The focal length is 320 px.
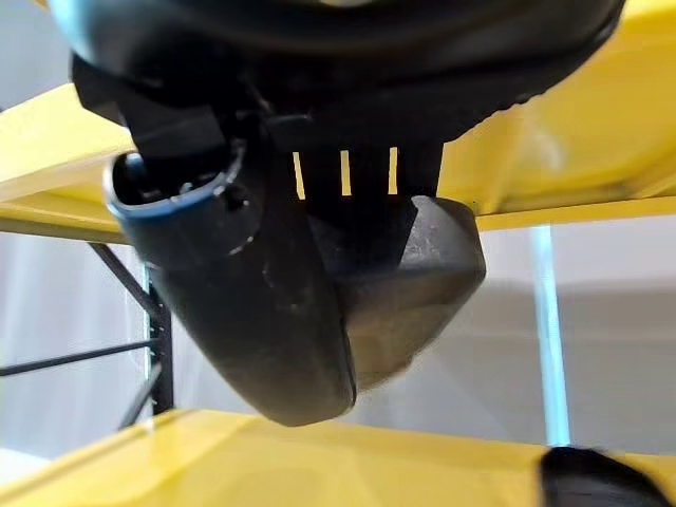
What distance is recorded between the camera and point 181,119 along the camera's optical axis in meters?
0.054

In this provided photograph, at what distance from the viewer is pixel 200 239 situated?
2.16 inches

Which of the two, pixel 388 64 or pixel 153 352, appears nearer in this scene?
pixel 388 64

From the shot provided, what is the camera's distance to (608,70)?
120mm

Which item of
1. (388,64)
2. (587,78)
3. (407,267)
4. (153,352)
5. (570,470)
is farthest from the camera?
(153,352)

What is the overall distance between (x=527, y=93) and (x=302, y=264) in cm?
5.3

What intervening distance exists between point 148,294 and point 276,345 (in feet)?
2.675

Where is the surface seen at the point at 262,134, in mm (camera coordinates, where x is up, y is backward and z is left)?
(25, -62, 15)

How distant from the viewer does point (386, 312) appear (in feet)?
0.297

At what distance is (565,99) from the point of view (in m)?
0.133

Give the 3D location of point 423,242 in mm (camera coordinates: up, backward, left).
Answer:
(6, -92, -25)

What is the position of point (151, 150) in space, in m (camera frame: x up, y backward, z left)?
(0.020, -0.055, 0.033)

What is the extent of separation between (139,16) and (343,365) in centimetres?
7.6

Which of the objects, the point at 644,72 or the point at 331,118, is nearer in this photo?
the point at 331,118

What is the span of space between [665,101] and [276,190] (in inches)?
6.68

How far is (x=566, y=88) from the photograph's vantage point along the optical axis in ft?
0.423

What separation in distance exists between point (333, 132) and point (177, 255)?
36mm

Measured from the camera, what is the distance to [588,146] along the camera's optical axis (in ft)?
0.546

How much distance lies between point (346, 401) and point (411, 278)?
0.039 m

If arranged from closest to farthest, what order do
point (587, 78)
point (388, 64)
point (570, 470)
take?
point (388, 64) → point (587, 78) → point (570, 470)

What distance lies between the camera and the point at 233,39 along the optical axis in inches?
1.90

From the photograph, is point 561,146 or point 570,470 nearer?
point 561,146

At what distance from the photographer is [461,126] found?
6.1cm
